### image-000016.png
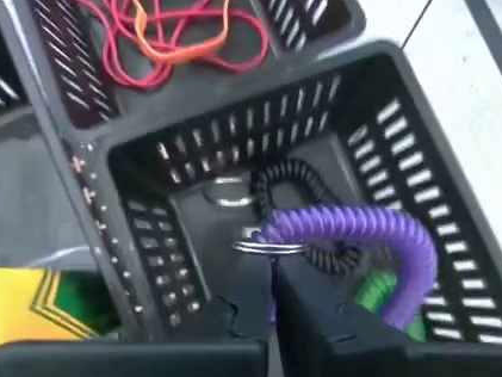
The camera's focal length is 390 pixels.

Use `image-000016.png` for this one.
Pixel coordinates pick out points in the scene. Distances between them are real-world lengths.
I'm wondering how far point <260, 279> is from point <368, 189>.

4.3 in

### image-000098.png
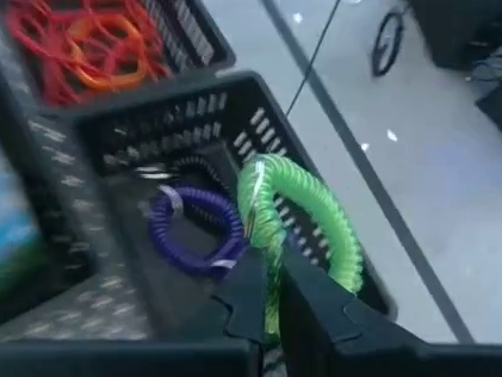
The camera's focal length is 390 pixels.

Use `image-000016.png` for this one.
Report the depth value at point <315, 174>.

6.8 in

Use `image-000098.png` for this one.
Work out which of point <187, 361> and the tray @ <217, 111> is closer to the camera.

point <187, 361>

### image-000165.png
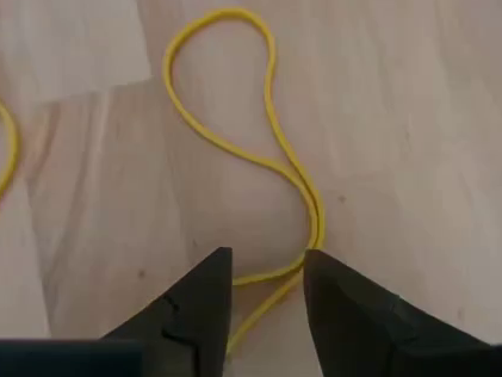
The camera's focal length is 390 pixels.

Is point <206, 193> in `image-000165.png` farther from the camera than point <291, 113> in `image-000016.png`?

no

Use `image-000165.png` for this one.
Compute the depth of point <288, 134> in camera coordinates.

4.8 in

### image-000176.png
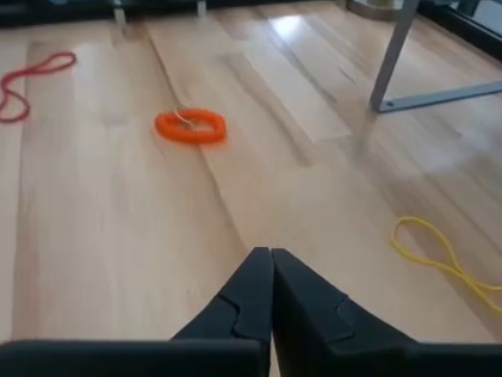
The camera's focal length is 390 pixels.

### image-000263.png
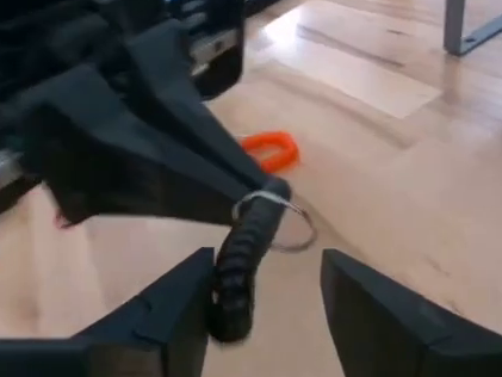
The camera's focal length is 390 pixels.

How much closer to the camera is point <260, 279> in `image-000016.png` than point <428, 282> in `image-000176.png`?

6.2 in

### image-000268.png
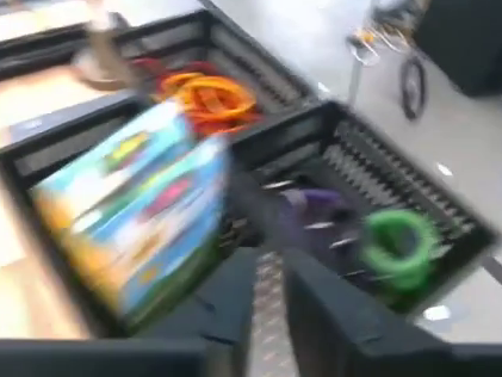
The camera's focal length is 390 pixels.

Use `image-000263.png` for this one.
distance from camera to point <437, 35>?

13.3 in

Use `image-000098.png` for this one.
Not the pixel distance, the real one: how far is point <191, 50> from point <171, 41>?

0.9 in

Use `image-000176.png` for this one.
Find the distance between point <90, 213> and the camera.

10.3 in

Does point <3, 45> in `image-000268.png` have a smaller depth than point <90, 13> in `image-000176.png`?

no

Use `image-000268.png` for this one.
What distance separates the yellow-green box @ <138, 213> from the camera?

6.6 in

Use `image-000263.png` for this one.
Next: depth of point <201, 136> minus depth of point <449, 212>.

-3.1 in

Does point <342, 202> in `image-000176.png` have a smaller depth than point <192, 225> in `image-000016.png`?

no

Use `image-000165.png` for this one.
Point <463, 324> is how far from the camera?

4.5 in

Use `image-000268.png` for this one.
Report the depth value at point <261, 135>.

10.7 in

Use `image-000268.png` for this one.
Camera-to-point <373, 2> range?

95.3 in

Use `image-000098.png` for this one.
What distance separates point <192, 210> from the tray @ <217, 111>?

2.4 in

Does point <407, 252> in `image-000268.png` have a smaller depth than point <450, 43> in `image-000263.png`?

yes

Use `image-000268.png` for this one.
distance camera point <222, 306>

2.7 in

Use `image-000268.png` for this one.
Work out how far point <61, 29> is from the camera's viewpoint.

24.2 in

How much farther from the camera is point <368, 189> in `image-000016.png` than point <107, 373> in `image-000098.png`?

5.5 in

